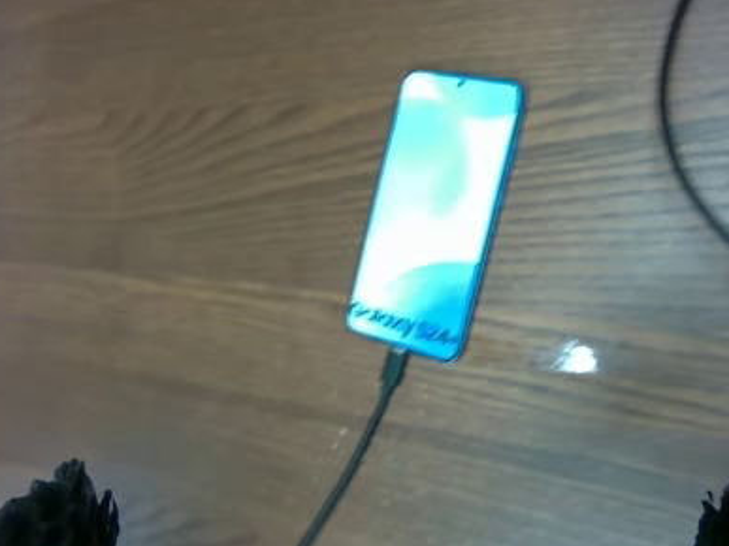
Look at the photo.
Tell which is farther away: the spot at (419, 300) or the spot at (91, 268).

The spot at (91, 268) is further.

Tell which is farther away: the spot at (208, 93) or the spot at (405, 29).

The spot at (208, 93) is further.

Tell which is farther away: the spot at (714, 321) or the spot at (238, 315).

The spot at (238, 315) is further.

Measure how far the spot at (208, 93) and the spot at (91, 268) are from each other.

My estimate is 16.5cm.

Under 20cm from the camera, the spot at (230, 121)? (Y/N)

N

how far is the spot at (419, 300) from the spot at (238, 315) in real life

Around 13.6cm, point to point.

